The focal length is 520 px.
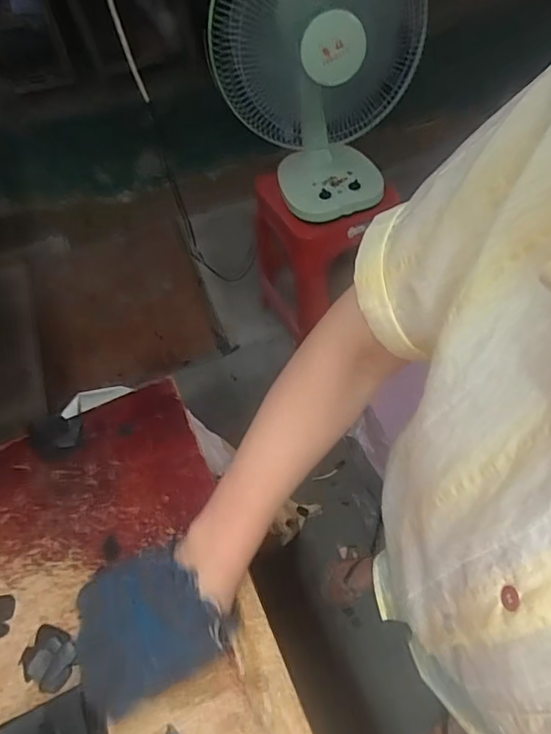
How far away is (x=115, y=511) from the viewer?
502 mm

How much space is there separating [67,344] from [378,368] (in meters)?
1.678

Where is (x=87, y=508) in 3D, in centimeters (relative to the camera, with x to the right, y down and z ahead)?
(-17.4, 13.1, 50.7)

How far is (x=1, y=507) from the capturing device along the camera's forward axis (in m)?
0.516

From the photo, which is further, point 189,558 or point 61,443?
point 61,443

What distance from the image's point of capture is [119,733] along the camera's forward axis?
0.405 metres

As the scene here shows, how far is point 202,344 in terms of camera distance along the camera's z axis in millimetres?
1633

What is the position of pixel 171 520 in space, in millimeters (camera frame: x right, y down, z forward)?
(-94, 140, 492)

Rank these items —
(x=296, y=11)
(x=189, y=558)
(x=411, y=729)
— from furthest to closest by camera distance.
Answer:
1. (x=411, y=729)
2. (x=296, y=11)
3. (x=189, y=558)

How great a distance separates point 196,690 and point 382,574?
20.6 cm

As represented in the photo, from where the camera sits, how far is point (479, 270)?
9.09 inches

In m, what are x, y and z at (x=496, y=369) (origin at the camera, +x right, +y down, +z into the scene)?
(0.104, 0.001, 0.237)

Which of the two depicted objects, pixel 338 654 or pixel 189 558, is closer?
pixel 189 558

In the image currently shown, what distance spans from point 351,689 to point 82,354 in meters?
1.340

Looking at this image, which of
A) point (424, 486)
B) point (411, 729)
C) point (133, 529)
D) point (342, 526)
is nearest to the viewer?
point (424, 486)

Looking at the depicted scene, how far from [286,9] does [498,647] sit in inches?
39.42

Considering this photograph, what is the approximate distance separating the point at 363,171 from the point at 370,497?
0.793 m

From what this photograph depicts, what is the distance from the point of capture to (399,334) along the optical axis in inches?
12.94

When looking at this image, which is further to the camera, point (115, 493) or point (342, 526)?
point (342, 526)

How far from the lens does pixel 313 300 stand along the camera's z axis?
131.5cm

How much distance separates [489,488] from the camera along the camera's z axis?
0.256 metres

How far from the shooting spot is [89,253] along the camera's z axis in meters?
1.885

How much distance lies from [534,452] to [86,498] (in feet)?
1.364
